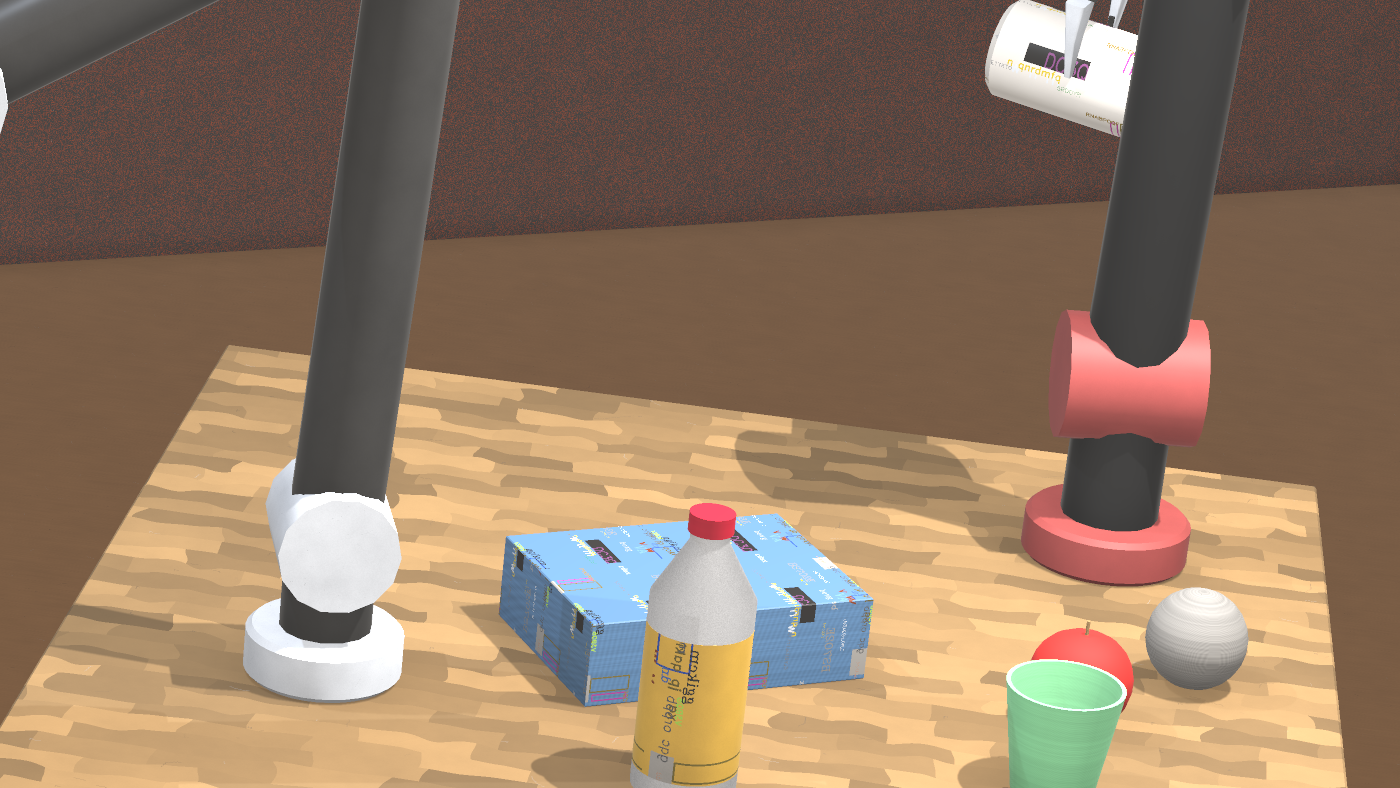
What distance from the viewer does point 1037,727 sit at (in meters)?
2.805

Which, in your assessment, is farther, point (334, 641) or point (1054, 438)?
point (1054, 438)

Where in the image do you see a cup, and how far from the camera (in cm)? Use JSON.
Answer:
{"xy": [1060, 723], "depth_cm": 279.7}

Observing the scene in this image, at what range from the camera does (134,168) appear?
6.276 meters

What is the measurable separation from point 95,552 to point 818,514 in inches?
86.80

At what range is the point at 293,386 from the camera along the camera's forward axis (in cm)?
340.6

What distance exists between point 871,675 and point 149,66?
3423 mm

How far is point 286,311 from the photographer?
243.23 inches

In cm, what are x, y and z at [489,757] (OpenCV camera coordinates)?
(-13.8, 23.8, 281.4)

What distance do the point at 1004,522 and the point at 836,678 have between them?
35.3 centimetres

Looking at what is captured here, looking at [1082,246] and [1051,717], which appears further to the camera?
[1082,246]

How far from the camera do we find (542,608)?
2.957 meters

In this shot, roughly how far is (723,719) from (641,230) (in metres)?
3.950

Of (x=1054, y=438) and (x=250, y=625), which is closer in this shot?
(x=250, y=625)

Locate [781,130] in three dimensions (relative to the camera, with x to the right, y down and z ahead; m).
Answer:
(0.128, -0.414, 6.741)

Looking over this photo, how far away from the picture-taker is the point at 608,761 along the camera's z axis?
2827mm

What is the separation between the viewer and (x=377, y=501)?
2.847 metres

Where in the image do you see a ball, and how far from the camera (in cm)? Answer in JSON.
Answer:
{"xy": [1196, 638], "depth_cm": 299.1}

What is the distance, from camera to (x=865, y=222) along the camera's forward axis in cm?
683.3
